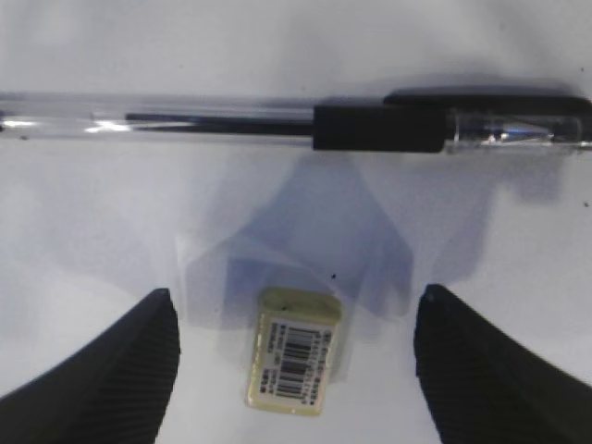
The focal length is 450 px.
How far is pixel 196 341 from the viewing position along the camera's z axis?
13.3 cm

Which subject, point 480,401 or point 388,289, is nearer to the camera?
point 480,401

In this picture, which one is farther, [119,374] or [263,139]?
[263,139]

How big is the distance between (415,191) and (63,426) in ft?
0.29

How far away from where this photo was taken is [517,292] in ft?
0.41

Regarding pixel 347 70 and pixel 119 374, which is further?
pixel 347 70

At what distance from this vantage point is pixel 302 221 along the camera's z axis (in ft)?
0.39

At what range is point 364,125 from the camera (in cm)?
10.2

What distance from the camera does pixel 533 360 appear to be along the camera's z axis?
0.268ft

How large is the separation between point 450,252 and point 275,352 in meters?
0.05

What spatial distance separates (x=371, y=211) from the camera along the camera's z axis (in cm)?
11.8

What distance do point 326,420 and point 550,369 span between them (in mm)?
82

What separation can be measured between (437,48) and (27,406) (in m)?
0.10

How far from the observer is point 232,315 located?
0.426 feet

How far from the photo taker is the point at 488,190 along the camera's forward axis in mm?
116

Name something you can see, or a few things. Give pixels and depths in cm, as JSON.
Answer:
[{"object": "black cap", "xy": [380, 128], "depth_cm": 10.2}]

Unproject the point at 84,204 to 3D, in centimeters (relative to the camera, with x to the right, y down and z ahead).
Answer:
(-5.5, 0.0, 11.9)

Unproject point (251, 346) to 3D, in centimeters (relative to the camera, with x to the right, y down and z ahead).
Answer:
(-1.4, 4.2, 13.3)
